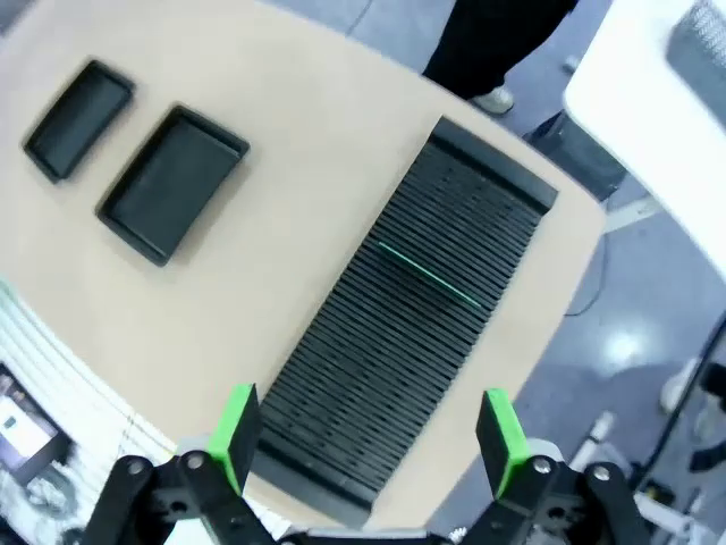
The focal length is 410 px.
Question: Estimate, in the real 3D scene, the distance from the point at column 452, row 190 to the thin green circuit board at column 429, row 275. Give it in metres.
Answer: 0.11

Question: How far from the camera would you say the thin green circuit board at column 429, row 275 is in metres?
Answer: 0.47

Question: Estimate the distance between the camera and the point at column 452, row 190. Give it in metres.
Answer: 0.48

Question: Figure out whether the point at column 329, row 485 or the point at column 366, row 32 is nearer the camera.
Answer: point at column 329, row 485

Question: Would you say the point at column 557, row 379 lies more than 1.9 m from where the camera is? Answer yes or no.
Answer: no

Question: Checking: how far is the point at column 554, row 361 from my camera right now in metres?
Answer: 1.43

